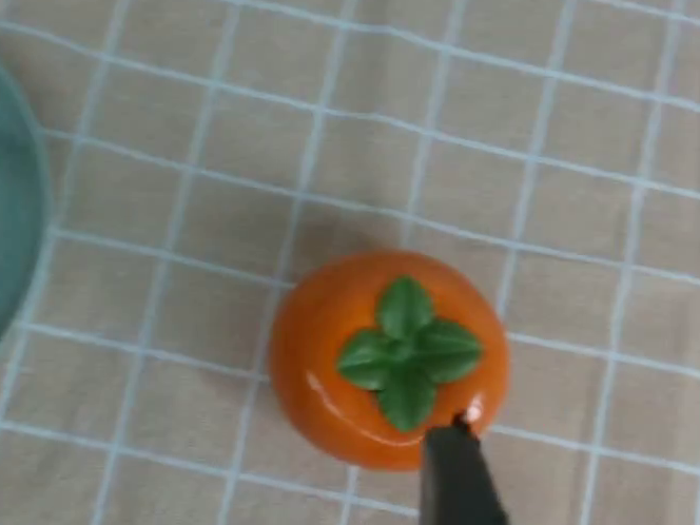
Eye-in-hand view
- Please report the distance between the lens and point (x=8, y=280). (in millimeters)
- Roughly 365 millimeters.
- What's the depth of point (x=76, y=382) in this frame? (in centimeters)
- It's about 37.2 centimeters away.
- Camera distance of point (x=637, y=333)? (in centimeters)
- About 41.6 centimeters from the camera.
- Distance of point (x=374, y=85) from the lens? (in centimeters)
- Point (x=374, y=85) sits about 41.8 centimeters away.
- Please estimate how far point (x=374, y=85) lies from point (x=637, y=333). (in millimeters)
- My estimate is 152 millimeters.
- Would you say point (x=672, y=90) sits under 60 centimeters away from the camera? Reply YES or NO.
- YES.
